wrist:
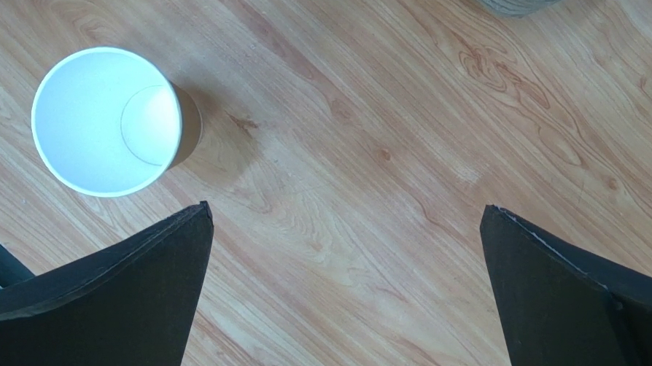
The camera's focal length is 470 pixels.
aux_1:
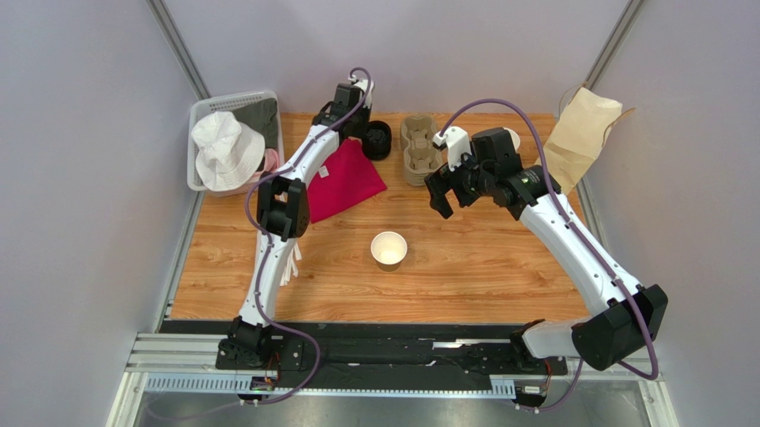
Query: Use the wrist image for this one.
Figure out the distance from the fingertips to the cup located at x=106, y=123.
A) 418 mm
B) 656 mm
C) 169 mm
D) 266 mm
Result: D)
